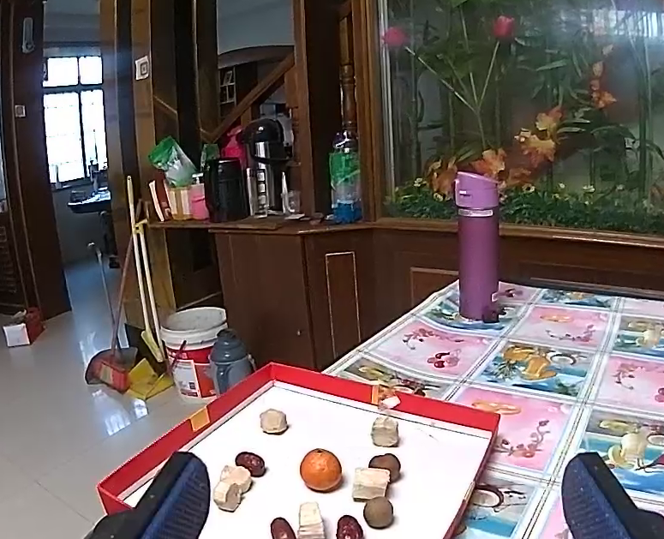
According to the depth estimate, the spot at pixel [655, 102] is 1.28 meters from the camera.
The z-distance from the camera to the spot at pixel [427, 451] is 0.45 meters.
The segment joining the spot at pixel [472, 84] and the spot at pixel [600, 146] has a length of 0.44 meters.
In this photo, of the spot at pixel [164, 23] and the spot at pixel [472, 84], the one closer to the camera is the spot at pixel [472, 84].
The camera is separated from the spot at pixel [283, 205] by 2.03 meters.
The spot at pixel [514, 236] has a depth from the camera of 1.51 meters.
